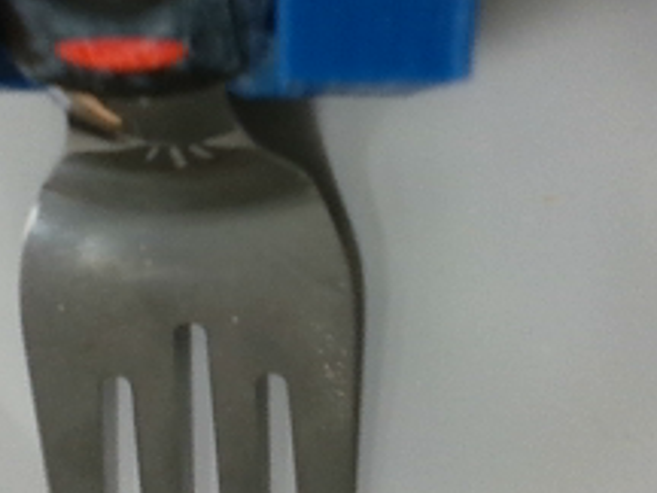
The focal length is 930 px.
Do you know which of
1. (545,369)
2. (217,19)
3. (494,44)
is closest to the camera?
(217,19)

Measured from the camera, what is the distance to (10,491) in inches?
5.36

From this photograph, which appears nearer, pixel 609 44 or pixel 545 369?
pixel 609 44

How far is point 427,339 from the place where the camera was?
0.126m

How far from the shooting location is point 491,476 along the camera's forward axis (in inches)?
5.41

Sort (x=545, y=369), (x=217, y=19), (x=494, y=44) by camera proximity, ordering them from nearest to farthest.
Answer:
(x=217, y=19), (x=494, y=44), (x=545, y=369)

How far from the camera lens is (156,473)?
0.132 m

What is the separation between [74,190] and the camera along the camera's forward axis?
10.9 cm

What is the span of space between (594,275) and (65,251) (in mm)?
67

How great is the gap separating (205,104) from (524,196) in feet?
0.158

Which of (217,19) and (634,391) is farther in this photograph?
(634,391)

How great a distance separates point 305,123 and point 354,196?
1.1 centimetres

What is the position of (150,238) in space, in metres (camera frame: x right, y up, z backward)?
(-0.022, 0.001, -0.114)

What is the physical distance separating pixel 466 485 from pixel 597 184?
4.9 cm

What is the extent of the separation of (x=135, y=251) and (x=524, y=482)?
0.218 ft

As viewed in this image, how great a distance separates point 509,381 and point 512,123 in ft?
0.124

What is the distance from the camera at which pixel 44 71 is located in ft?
0.241

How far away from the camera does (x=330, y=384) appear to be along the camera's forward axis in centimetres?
12.6

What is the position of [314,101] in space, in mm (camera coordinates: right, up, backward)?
(-2, 17, -111)

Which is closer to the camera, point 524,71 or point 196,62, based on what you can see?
point 196,62

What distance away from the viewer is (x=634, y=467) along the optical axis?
0.137 meters

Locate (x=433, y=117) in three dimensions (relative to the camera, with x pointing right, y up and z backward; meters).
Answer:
(0.013, 0.016, -0.112)

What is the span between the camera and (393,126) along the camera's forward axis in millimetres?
112
